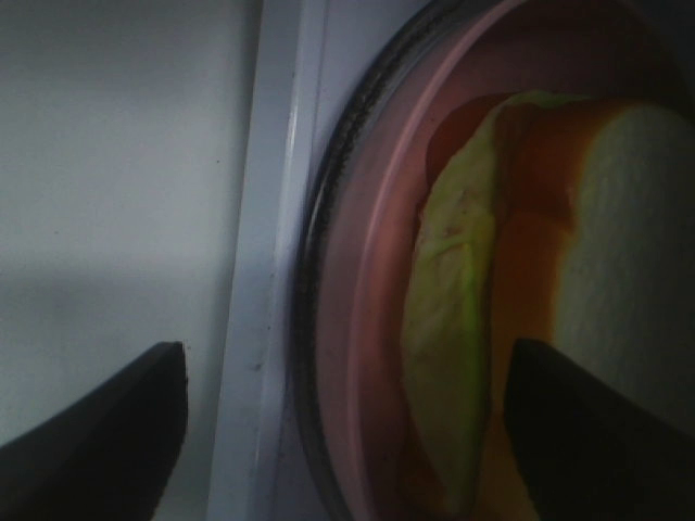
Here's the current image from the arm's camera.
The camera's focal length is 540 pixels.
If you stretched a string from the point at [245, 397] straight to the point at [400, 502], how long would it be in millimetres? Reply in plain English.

~58 millimetres

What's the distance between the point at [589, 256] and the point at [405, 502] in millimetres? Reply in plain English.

I get 93 millimetres.

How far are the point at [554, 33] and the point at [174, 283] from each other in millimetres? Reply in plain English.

Somewhere around 158 millimetres.

